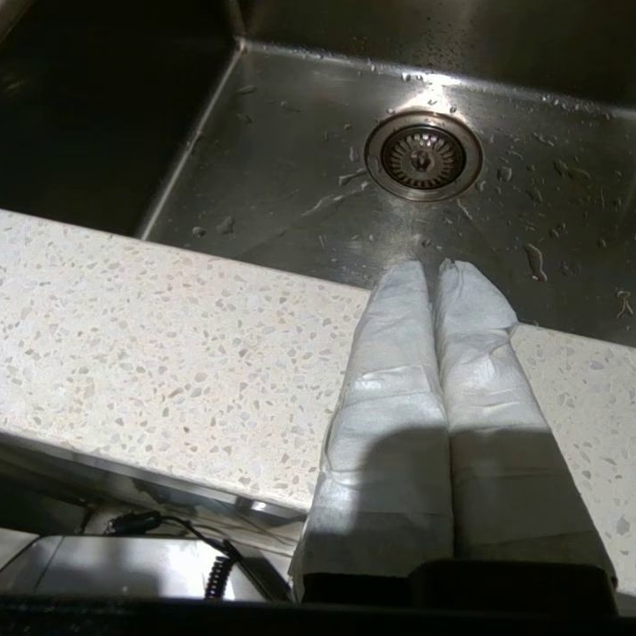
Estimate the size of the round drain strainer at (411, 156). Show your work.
Physical size ~ 11.5 cm
Edges: (366, 156), (480, 156)
Size in pixels = 480 - 366 = 114 px
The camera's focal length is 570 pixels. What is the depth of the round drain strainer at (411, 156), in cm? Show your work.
Distance from the camera = focal length * physical size / size in pixels = 570 * 11.5 / 114 = 57.5 cm
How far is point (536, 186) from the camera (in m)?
0.557
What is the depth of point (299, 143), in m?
0.582
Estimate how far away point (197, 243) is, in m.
0.530
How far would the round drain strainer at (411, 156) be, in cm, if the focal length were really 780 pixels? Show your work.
Distance from the camera = focal length * physical size / size in pixels = 780 * 11.5 / 114 = 78.7 cm
